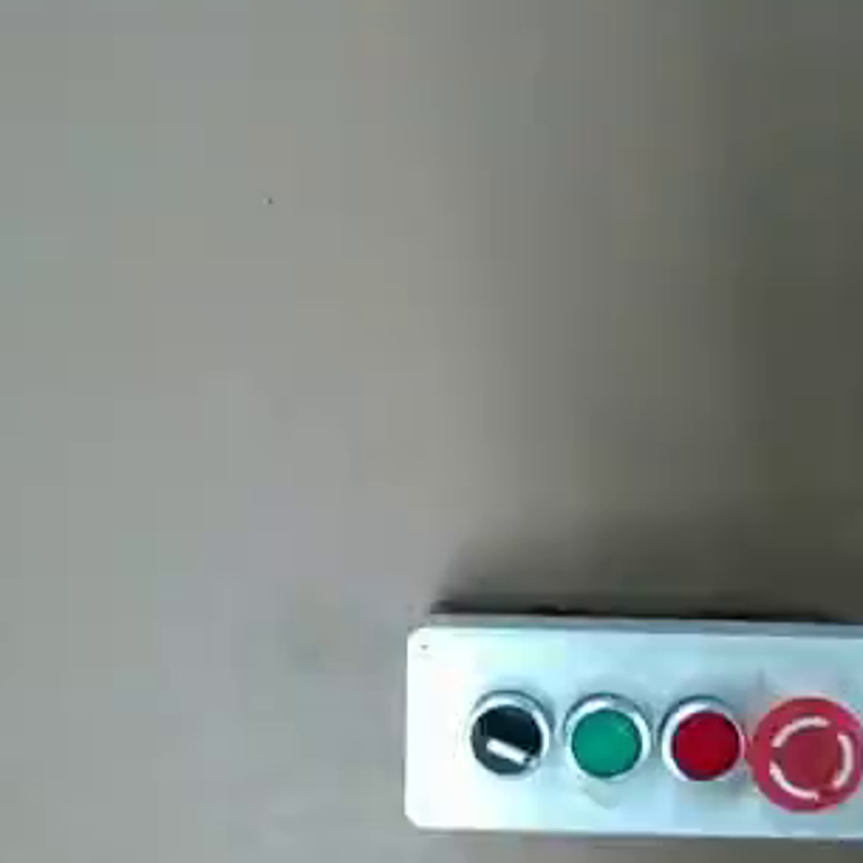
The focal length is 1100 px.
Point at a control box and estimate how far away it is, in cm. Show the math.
Location: (550, 720)
Opposite edges: (650, 832), (656, 620)
Span in the image = sqrt((656 - 650)^2 + (832 - 620)^2) = 212 px
Actual span ≈ 7.3 cm
Distance from the camera = focal length * actual span / span in the image = 1100 * 7.3 / 212 = 37.9 cm
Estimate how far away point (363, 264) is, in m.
0.428
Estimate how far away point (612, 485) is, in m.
0.437
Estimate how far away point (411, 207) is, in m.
0.425
